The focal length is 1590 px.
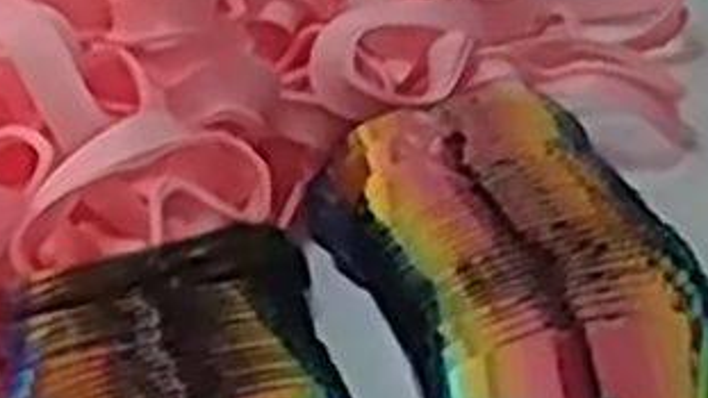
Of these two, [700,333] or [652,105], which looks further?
[652,105]

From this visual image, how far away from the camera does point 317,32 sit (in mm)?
783

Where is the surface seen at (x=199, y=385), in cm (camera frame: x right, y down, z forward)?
(-6.0, 7.2, 61.6)

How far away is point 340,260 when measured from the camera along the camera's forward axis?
73.3cm

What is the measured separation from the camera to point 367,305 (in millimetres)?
698

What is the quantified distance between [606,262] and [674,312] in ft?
0.110

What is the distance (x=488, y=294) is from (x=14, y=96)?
228 mm

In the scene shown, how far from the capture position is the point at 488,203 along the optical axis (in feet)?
2.293

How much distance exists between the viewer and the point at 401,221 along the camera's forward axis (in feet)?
2.387

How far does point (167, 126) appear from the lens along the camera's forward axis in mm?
692

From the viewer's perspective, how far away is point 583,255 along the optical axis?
645mm

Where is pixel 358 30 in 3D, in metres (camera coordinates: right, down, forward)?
(0.002, -0.081, 0.767)

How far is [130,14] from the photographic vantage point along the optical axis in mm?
720

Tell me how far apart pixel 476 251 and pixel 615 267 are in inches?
2.70

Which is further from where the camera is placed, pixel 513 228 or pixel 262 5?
pixel 262 5

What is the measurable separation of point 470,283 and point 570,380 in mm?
67

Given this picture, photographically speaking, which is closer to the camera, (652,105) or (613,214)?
(613,214)

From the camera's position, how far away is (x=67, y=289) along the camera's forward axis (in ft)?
2.134

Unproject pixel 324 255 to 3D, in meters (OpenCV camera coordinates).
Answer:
(-0.014, 0.026, 0.731)

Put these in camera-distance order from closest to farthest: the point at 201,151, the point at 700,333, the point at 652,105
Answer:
the point at 700,333
the point at 201,151
the point at 652,105

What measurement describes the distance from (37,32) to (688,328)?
29.9 cm

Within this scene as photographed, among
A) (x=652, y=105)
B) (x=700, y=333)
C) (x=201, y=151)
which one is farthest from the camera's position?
(x=652, y=105)

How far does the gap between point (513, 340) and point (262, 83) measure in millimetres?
190
